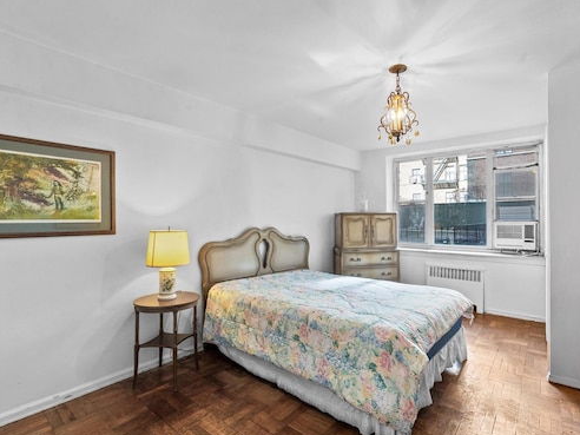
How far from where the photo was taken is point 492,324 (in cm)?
352

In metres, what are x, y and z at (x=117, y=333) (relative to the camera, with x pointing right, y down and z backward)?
(-1.46, 1.00, -2.73)

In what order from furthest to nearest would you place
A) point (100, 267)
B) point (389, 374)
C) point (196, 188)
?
1. point (196, 188)
2. point (100, 267)
3. point (389, 374)

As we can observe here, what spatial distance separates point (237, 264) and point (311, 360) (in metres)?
1.65

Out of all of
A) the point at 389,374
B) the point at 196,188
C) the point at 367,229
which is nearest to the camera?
the point at 389,374

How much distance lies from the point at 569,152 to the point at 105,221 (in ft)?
12.4

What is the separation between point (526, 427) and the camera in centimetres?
174

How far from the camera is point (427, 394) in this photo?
1930 mm

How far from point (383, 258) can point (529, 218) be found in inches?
80.4

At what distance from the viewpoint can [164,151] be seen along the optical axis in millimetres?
3086

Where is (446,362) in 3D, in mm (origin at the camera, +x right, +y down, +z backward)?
(1304, 1207, -2352)

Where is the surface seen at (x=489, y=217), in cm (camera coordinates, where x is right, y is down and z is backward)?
(293, 0, -416)

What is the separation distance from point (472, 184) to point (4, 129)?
5129 millimetres

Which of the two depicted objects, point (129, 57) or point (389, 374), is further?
point (129, 57)

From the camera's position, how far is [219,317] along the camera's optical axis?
2954 millimetres

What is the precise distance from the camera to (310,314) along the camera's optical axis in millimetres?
2221

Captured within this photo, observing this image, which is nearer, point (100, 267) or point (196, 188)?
point (100, 267)

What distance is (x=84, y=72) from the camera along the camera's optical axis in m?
2.46

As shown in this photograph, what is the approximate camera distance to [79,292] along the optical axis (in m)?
2.55

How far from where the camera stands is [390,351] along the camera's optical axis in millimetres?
1728

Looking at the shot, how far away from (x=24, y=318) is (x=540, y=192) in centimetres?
549

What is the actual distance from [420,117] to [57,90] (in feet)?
11.0

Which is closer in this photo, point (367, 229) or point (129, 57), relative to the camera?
point (129, 57)
